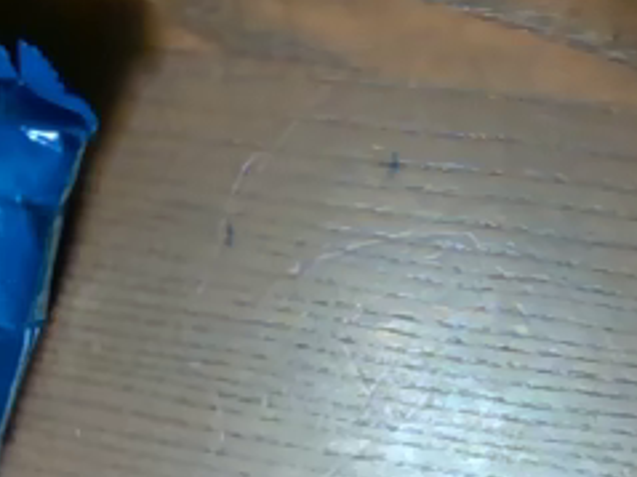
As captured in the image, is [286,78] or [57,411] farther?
[57,411]

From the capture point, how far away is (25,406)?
0.715 feet

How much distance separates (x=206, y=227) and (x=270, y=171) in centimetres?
1.9

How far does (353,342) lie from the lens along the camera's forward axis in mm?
186

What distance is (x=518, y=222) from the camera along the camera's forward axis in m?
0.167

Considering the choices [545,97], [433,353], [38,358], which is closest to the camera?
[545,97]

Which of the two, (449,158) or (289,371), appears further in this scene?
(289,371)

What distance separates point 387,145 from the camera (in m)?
0.173

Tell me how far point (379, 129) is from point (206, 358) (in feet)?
0.214

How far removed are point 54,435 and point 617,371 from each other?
5.18 inches

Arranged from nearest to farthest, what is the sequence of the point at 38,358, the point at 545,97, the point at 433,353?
the point at 545,97 < the point at 433,353 < the point at 38,358

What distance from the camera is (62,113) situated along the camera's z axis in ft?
0.570

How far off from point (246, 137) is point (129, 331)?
5.3cm

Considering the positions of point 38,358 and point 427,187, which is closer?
point 427,187

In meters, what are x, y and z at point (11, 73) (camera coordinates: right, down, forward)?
(-0.053, -0.029, 0.175)

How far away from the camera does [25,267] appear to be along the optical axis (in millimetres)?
188

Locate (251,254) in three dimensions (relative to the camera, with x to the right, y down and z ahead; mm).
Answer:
(-13, 4, 188)

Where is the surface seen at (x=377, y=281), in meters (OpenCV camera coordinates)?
(0.013, 0.009, 0.181)

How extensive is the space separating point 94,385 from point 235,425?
3.4 cm

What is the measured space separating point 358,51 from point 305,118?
0.67 inches

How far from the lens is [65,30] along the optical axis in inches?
7.49

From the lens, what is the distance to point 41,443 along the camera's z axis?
0.219 meters

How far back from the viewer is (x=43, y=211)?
0.597 ft
